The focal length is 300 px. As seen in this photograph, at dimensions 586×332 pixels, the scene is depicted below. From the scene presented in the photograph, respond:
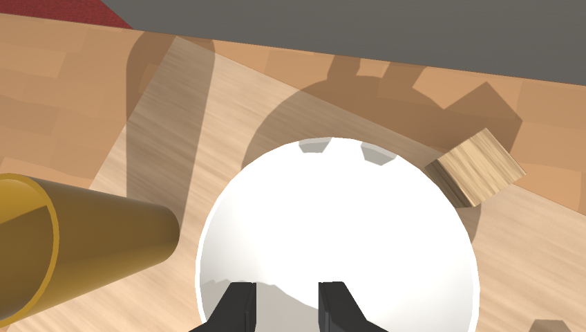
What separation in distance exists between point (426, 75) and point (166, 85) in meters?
0.220

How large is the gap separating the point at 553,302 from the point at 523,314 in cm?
2.0

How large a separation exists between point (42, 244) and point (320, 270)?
7.09 inches

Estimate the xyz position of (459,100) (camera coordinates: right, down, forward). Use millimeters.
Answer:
(122, -48, 218)

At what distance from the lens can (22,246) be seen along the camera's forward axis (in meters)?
0.175

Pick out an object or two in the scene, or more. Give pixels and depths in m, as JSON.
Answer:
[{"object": "block", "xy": [475, 170], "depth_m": 0.176}, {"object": "cup", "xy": [81, 242], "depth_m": 0.144}, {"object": "bowl", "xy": [339, 236], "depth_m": 0.214}]

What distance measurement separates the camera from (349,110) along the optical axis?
233 millimetres

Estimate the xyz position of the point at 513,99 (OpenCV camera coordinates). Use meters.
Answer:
(0.157, -0.047, 0.211)

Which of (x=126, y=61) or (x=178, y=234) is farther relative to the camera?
(x=126, y=61)

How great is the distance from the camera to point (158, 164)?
0.842 feet

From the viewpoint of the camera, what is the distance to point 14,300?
0.154m

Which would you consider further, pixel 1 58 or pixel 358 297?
pixel 1 58

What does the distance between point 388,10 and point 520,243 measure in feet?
2.096

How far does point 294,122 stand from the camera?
0.239 m

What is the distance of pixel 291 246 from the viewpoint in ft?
0.721

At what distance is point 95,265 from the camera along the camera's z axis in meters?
0.155

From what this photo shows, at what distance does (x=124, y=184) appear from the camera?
26.0 cm

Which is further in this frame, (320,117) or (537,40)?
(537,40)
